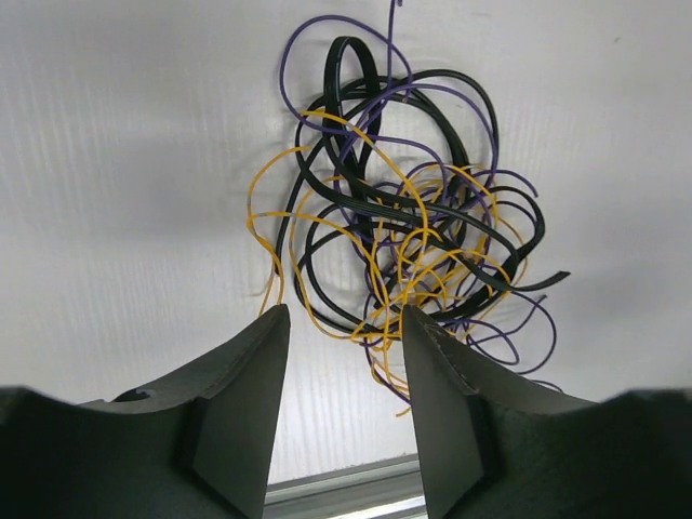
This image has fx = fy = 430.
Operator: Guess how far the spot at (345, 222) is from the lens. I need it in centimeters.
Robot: I'd estimate 22 centimeters.
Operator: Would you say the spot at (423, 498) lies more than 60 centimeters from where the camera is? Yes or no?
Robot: No
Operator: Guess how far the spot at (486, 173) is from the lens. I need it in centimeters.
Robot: 23 centimeters, roughly.
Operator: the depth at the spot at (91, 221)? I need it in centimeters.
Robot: Roughly 20 centimeters from the viewpoint.
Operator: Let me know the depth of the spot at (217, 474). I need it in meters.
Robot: That's 0.07 meters.
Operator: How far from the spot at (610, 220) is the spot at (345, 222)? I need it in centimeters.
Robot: Estimated: 18 centimeters.
